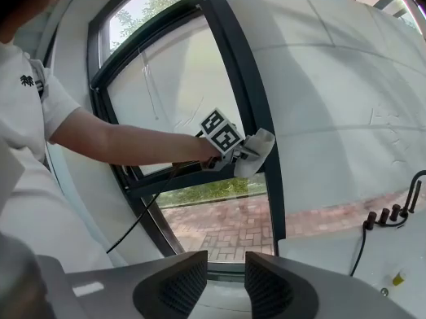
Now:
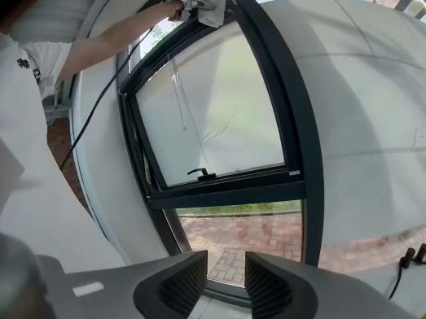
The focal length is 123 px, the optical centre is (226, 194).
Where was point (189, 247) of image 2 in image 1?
[173, 235]
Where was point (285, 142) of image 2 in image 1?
[244, 125]
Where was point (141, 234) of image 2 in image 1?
[124, 225]
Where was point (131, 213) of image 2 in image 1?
[112, 205]
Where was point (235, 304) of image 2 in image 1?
[223, 280]
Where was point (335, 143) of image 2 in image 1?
[290, 124]
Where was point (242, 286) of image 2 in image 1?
[225, 261]
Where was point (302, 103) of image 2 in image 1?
[257, 91]
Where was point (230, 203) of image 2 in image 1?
[202, 183]
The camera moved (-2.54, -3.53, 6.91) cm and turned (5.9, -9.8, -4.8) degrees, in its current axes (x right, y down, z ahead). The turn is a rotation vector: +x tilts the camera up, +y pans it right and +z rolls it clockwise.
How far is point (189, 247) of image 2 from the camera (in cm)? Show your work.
In image 1: (173, 235)
Lens distortion: too large to triangulate
Depth ≈ 98.2 cm
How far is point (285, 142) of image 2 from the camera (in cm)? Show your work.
In image 1: (244, 125)
Lens distortion: too large to triangulate
Depth ≈ 32.3 cm
